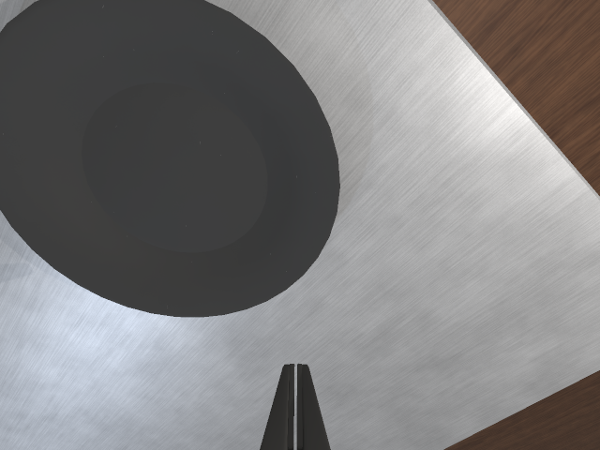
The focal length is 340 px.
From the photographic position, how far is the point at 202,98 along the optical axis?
0.587 ft

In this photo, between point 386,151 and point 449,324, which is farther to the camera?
point 449,324

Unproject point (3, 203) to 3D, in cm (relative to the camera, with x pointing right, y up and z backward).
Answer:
(-16.5, 1.2, -18.7)

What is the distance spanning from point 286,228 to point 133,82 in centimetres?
11.5

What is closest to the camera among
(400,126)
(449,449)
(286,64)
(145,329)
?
(286,64)

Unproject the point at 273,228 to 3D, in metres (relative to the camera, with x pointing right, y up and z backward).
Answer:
(-0.017, -0.002, -0.216)

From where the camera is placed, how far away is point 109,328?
274mm

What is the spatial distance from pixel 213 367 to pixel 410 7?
0.301 meters

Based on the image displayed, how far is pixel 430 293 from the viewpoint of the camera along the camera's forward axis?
0.851ft

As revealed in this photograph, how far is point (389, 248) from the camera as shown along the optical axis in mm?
237

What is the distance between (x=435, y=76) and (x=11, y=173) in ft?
0.768

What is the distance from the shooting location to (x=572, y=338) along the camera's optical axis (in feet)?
0.949

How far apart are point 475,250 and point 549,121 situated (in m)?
1.069

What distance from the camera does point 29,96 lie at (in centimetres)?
16.6

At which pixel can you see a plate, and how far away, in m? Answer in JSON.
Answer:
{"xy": [162, 154], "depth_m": 0.194}

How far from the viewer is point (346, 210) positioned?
22.0 centimetres

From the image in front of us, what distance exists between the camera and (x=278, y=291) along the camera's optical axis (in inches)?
8.80

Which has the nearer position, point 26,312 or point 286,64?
point 286,64
